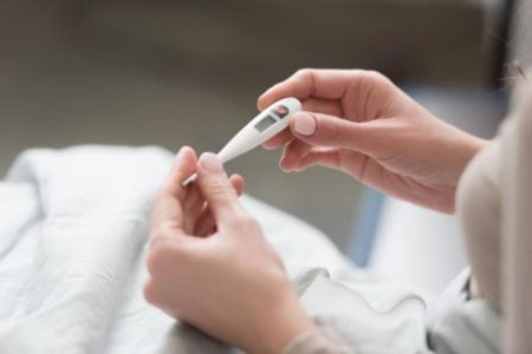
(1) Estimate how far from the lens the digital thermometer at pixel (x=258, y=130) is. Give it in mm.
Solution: 946
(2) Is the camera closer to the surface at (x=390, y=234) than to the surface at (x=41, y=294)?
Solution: No
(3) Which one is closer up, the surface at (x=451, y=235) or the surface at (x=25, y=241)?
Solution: surface at (x=25, y=241)
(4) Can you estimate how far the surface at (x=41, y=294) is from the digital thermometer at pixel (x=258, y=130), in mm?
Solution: 208
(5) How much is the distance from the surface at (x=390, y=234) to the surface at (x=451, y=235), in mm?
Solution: 66
